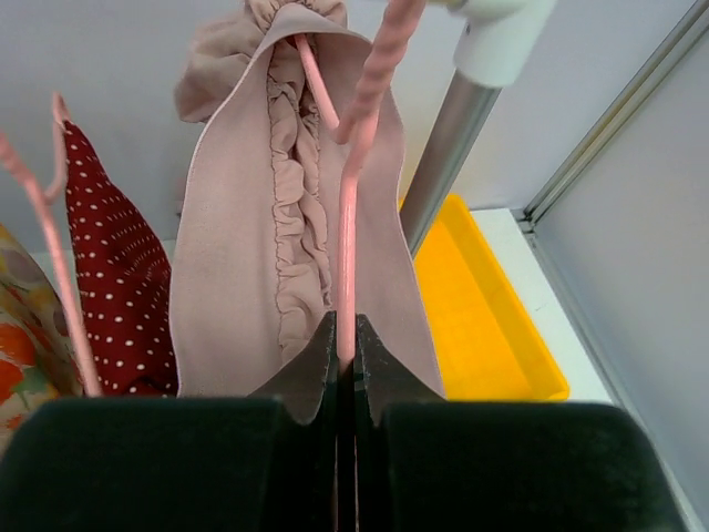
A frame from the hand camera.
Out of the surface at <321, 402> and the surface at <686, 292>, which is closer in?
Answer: The surface at <321, 402>.
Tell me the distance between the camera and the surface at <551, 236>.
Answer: About 84.5 centimetres.
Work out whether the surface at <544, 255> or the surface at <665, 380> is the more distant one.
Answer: The surface at <544, 255>.
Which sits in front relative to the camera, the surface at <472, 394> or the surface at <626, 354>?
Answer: The surface at <472, 394>.
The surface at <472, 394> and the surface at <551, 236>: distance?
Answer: About 39.3 centimetres.
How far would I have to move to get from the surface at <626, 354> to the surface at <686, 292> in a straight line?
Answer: About 15.5 centimetres.
